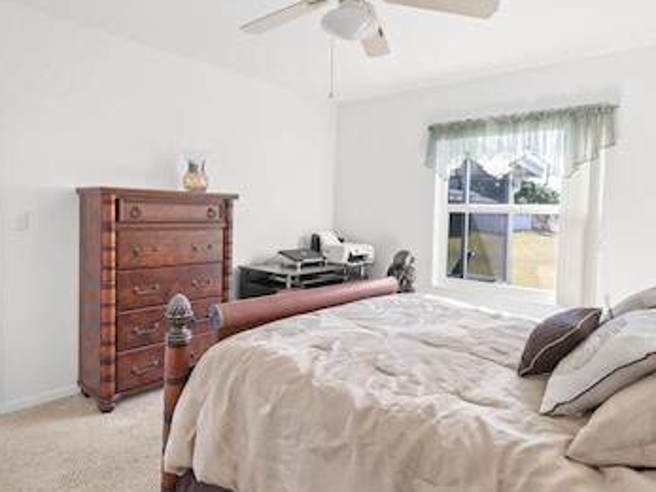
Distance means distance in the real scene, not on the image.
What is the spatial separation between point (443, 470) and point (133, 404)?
2383mm

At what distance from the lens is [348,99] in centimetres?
432

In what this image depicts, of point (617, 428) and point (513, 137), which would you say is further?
point (513, 137)

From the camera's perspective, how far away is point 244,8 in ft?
7.95

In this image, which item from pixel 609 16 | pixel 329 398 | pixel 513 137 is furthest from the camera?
pixel 513 137

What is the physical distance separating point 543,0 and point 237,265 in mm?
2929

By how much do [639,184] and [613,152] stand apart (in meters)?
0.27

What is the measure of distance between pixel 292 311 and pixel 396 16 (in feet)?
5.70

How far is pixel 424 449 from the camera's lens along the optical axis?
1.03 m

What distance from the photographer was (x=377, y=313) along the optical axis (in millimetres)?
2099

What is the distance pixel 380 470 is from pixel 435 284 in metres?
2.93

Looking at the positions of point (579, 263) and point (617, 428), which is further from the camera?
point (579, 263)

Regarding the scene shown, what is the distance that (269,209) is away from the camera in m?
4.05

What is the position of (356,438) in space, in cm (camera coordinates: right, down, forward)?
(8, 48, 115)

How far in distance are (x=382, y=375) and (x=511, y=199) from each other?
2.64 meters

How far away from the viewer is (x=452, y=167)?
12.0 ft

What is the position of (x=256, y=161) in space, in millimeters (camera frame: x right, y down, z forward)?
(-604, -751, 3903)

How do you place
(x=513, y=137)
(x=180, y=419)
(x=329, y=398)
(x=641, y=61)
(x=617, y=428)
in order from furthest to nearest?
(x=513, y=137)
(x=641, y=61)
(x=180, y=419)
(x=329, y=398)
(x=617, y=428)

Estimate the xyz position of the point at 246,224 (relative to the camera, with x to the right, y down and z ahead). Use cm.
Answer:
(-68, -20, 390)

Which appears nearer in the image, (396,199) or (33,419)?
(33,419)

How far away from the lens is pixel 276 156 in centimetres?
405

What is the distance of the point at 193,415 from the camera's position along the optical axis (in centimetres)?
165

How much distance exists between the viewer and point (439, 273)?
3.88 meters
